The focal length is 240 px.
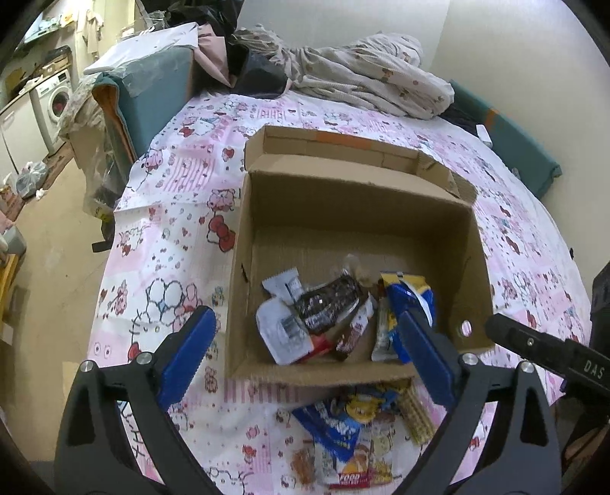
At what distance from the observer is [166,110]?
1.456ft

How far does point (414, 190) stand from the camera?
0.234 m

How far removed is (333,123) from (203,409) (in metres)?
0.715

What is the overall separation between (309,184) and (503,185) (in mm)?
843

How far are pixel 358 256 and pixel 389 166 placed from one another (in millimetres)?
196

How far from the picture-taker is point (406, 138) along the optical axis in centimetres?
63.9

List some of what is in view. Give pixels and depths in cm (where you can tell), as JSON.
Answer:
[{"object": "plain pale wall", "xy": [514, 34]}, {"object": "pink cartoon-print bedsheet", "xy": [183, 236], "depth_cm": 30.7}, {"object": "washing machine", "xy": [55, 99]}, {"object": "crumpled cream blanket", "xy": [374, 76], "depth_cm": 73.7}, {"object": "teal cushion", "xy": [522, 152]}, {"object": "beige floor", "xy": [57, 236]}]

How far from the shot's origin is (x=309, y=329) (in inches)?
9.33

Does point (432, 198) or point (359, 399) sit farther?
point (432, 198)

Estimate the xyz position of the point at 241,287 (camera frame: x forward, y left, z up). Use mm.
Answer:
(209, 60, -40)

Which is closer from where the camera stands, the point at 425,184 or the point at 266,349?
the point at 266,349

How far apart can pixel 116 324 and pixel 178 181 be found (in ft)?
0.894

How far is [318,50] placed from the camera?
2.742 ft

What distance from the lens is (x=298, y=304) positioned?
24.5cm

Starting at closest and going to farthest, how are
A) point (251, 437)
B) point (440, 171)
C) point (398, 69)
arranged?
point (251, 437) → point (440, 171) → point (398, 69)

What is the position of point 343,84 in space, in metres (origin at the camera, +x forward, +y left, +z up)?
(0.748, -0.143, 0.617)

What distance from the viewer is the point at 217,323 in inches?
9.82

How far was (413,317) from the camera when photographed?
3.83 inches
